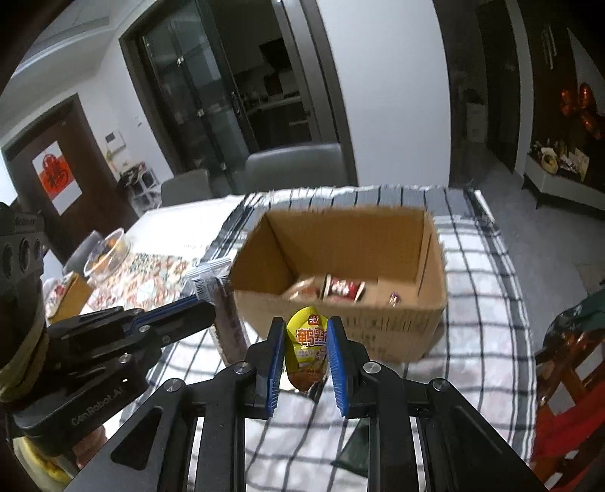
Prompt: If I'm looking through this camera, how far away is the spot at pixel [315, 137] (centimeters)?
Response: roughly 152 cm

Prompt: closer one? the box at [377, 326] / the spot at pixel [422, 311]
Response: the spot at pixel [422, 311]

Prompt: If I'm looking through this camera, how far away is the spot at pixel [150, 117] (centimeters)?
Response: roughly 136 cm

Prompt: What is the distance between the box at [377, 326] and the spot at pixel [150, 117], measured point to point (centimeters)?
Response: roughly 220 cm

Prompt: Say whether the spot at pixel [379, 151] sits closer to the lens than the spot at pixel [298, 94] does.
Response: yes

